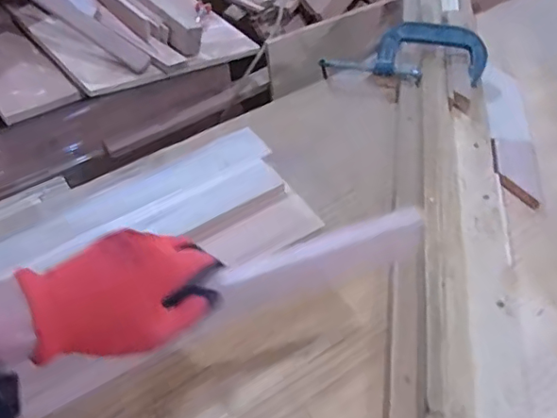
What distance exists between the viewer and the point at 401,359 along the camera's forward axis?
1.773ft

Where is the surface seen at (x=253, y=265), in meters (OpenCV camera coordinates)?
(-0.020, 0.045, 0.422)

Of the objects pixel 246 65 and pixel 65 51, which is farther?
pixel 246 65

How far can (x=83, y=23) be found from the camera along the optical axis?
1102mm

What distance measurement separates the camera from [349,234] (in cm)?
42.9

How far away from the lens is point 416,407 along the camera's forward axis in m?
0.500

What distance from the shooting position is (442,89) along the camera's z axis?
0.831m

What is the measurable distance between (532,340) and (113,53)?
925 mm

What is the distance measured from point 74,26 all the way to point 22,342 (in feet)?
3.103

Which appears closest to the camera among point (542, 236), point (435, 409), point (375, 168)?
point (435, 409)

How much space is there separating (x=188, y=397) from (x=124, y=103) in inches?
30.96

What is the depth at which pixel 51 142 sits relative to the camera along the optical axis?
106.7 centimetres

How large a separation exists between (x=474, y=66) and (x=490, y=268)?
0.390 m

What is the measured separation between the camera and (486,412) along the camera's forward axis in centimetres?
50.9

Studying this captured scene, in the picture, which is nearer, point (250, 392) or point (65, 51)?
point (250, 392)

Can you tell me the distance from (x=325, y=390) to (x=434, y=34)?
2.040 feet

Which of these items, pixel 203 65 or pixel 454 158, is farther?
pixel 203 65

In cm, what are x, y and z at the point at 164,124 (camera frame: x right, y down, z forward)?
(-26.0, -19.5, 121.2)

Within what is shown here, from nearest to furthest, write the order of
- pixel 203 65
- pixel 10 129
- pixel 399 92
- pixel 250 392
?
1. pixel 250 392
2. pixel 399 92
3. pixel 10 129
4. pixel 203 65

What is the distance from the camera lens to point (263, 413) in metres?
0.529

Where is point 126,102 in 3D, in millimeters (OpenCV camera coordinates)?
(-332, -234, 1160)

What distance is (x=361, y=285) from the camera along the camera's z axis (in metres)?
0.622

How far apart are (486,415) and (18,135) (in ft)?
3.032
